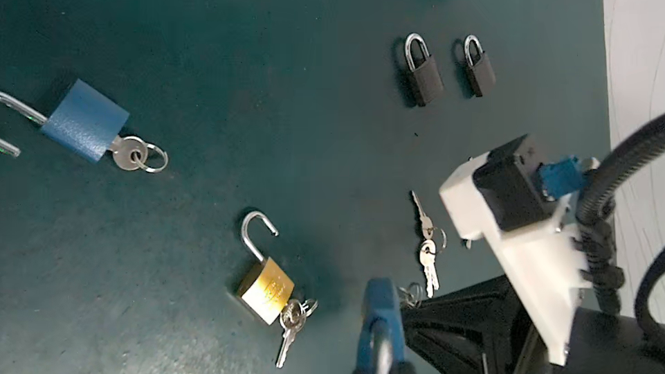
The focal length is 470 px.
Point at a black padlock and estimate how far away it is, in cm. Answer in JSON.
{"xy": [421, 75], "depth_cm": 35.9}
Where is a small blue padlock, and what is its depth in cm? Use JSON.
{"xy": [85, 124], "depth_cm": 19.2}
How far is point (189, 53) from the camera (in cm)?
23.8
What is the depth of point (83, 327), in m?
0.196
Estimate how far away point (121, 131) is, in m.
0.212
